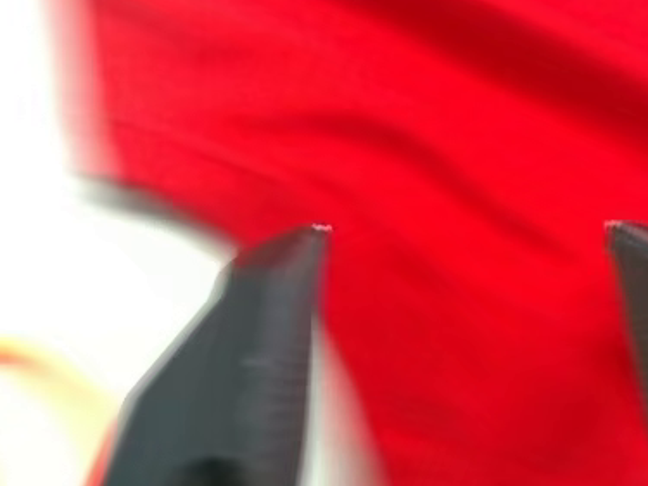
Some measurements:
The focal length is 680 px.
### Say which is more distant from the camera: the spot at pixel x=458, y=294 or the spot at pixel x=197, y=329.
the spot at pixel x=458, y=294

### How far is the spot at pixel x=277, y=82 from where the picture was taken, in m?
0.211 metres

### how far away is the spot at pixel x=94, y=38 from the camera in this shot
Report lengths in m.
0.242 metres

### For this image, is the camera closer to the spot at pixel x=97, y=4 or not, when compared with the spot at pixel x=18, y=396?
no

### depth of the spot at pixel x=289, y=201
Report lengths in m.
0.196 metres

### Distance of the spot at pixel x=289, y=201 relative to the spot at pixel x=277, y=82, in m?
0.041 metres

